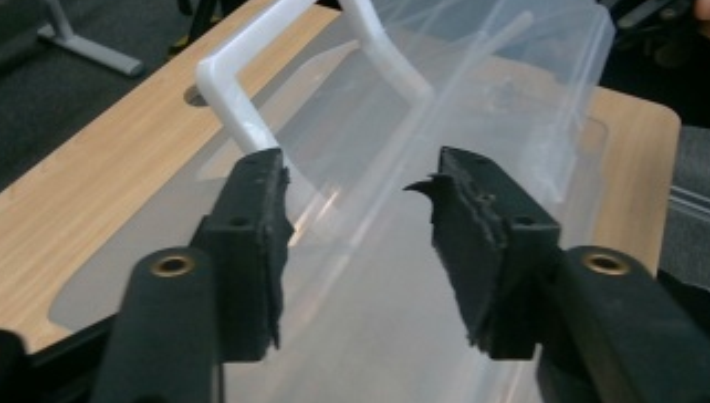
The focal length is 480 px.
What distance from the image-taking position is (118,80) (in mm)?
1617

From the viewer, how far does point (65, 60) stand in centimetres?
167.7

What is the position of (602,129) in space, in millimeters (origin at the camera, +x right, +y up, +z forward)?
(276, 81, 551)

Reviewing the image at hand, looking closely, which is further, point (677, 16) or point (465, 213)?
point (677, 16)

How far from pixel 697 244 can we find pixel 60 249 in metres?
1.460

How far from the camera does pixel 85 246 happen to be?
439 mm

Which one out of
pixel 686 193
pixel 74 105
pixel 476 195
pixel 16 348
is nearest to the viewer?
pixel 16 348

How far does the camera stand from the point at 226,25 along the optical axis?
684 mm

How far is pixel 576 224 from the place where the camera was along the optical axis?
45.4 cm

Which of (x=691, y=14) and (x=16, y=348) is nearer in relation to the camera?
(x=16, y=348)

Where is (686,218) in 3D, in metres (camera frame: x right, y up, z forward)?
(0.901, -0.045, 1.352)

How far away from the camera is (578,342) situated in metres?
0.067

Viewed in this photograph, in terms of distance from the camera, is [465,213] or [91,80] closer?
[465,213]

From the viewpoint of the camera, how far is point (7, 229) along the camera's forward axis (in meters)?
0.447

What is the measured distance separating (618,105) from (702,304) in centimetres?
23.7

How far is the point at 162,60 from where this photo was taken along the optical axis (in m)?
1.699

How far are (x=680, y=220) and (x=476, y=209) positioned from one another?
5.001 feet

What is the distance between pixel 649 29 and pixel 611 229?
0.662 feet

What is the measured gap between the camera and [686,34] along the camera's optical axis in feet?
1.173

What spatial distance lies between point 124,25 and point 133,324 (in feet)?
6.917

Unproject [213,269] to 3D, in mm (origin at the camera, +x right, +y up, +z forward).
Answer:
(-23, -11, 77)

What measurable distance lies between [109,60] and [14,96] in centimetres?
33.1

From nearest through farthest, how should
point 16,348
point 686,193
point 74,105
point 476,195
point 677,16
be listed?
point 16,348
point 476,195
point 677,16
point 686,193
point 74,105
